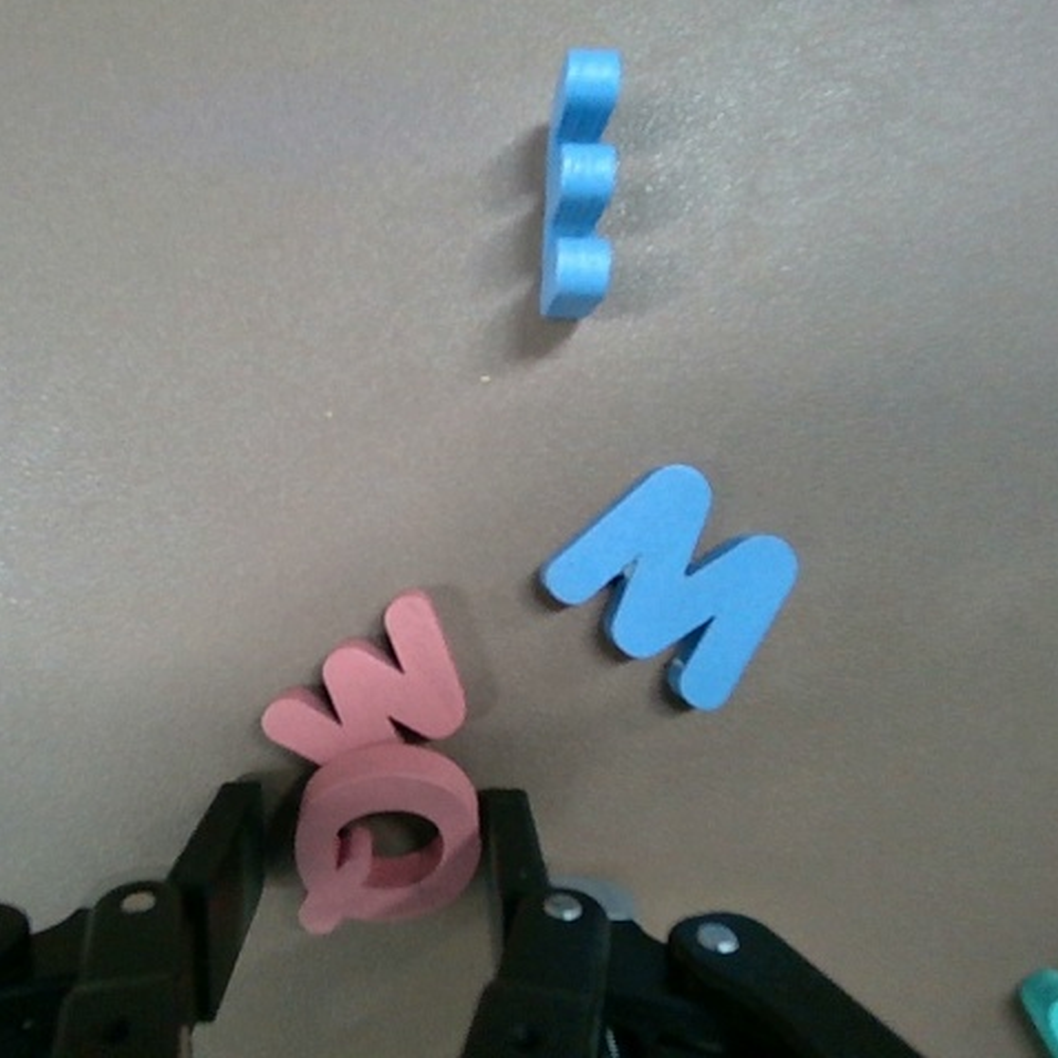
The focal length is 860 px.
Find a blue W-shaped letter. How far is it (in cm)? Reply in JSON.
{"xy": [718, 603], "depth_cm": 14.5}
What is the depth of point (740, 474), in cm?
15.1
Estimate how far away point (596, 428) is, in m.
0.151
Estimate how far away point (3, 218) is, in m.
0.147
